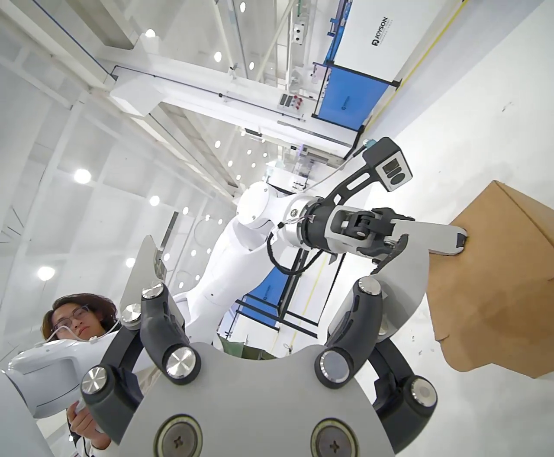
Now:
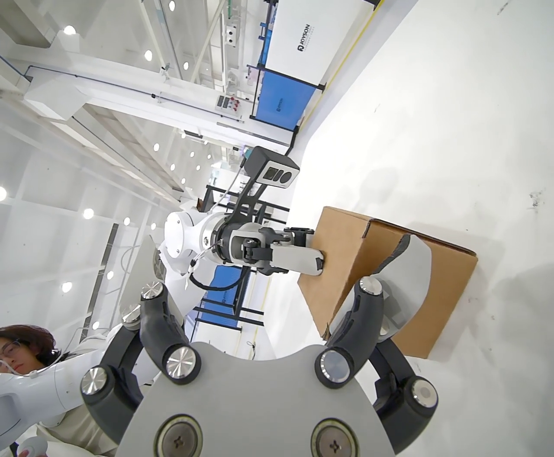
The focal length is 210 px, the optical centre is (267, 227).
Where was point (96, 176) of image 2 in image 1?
[165, 167]
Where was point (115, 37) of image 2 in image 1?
[190, 39]
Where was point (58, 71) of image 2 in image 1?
[139, 71]
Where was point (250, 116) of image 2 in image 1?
[312, 114]
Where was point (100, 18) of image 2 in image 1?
[177, 21]
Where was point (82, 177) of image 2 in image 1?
[154, 167]
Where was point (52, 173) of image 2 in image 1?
[129, 162]
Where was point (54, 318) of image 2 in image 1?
[117, 288]
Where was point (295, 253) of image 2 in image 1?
moved
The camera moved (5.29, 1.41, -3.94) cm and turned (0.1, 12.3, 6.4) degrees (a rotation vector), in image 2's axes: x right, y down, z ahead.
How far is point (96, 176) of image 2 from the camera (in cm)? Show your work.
In image 1: (165, 167)
Lens distortion: small
With the camera's turn undone = (165, 167) rotated by (-0.1, -12.3, -6.4) degrees = (94, 175)
Shift in x = 94 - 96 = -2 px, too small to triangulate
Estimated depth ~ 360.5 cm
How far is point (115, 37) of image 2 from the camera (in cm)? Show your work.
In image 1: (190, 39)
Lens distortion: too large to triangulate
Estimated depth ~ 300.3 cm
